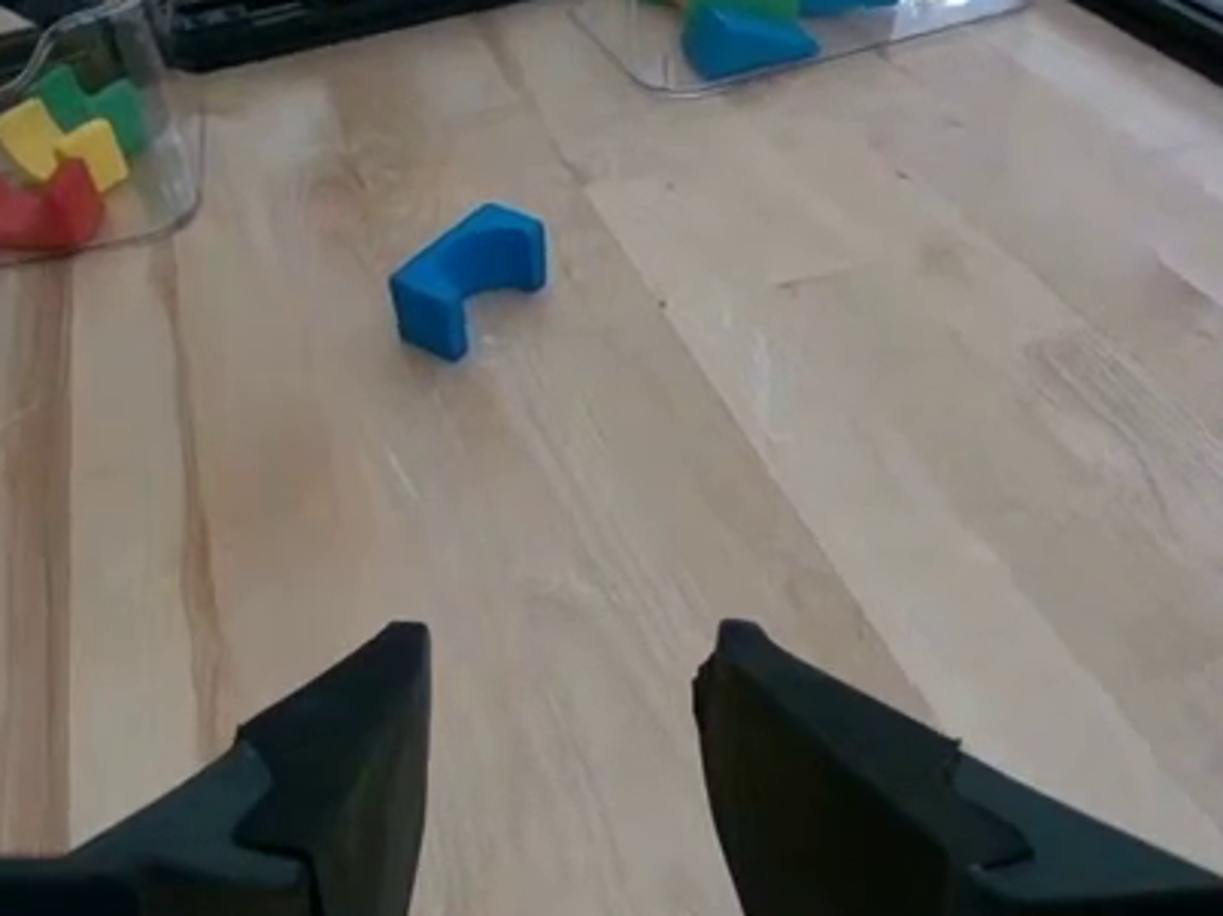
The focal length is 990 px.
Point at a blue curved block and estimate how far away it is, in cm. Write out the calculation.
Pixel: (487, 256)
Edges: (402, 338), (536, 219)
Apparent span = sqrt((536 - 402)**2 + (338 - 219)**2) = 179 px
Physical span ~ 7.0 cm
Distance = focal length * physical span / apparent span = 990 * 7.0 / 179 = 38.7 cm
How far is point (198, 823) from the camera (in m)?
0.061
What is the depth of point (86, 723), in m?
0.290
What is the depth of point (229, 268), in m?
0.440
